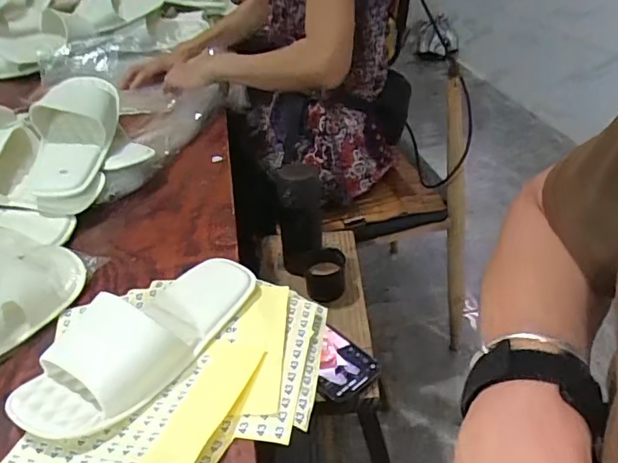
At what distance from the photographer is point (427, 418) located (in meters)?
1.167

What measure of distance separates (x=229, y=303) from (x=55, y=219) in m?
0.287

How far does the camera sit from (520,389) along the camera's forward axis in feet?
0.851

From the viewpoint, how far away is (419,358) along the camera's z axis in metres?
1.290

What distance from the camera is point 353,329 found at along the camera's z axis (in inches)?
29.48

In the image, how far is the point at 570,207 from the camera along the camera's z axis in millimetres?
322

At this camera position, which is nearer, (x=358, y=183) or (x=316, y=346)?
(x=316, y=346)

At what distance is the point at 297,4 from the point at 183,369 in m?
0.699

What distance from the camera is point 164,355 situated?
1.427 feet

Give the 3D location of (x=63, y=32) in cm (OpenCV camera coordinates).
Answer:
(-57.8, -46.9, 123.2)

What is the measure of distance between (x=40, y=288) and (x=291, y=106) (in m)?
0.639

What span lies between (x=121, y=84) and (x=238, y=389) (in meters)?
0.889

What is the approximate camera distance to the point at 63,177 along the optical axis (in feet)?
2.160

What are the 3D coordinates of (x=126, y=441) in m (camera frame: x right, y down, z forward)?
(-0.138, 0.159, 0.396)

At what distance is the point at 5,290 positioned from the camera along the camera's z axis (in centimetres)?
49.7

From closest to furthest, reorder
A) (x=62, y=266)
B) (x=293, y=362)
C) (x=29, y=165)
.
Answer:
1. (x=293, y=362)
2. (x=62, y=266)
3. (x=29, y=165)

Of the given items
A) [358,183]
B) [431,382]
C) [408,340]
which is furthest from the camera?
[408,340]

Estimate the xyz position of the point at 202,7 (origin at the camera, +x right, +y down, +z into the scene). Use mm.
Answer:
(-314, -658, 1537)

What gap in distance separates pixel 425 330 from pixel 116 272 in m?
0.987

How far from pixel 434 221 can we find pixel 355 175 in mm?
198

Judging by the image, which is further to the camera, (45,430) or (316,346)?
(316,346)

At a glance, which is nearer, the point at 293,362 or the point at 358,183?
the point at 293,362

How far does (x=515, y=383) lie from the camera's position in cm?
26.5
